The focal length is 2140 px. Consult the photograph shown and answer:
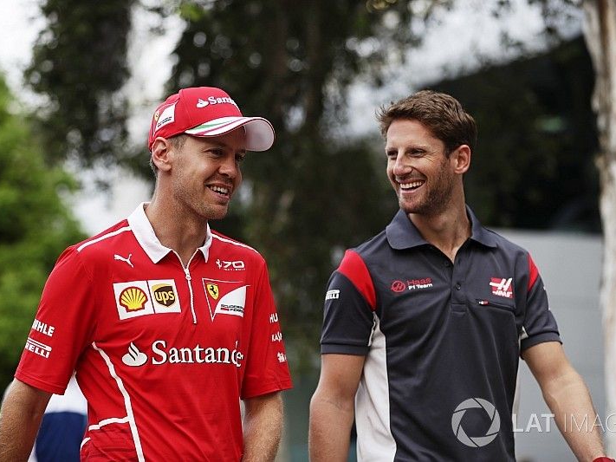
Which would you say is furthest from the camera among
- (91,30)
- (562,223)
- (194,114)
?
(562,223)

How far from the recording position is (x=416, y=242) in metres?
9.65

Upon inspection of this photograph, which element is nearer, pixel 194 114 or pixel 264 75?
pixel 194 114

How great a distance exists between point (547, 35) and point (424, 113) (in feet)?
57.7

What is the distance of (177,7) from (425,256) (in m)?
14.6

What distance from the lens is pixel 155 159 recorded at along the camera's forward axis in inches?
344

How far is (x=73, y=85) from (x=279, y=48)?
2.69 metres

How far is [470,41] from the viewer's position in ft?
96.4

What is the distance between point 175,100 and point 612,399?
11.2 meters

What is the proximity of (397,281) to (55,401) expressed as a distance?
307 cm

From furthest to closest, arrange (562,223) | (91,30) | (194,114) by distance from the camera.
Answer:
(562,223) → (91,30) → (194,114)

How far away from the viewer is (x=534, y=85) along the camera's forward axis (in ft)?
120

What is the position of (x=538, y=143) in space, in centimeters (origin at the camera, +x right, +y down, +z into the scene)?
(326, -124, 3027)

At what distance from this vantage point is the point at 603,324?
1999 cm

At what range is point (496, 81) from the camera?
98.1ft

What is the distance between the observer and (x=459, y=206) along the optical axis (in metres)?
9.94

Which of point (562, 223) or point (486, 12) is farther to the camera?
point (562, 223)

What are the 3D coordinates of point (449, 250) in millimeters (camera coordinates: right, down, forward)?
(646, 87, 9779)

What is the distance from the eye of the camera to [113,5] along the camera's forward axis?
25.8 metres

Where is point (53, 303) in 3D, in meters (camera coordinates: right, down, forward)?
(-0.96, 0.27, 8.03)

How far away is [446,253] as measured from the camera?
31.9 feet

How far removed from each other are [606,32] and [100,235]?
12.3 m
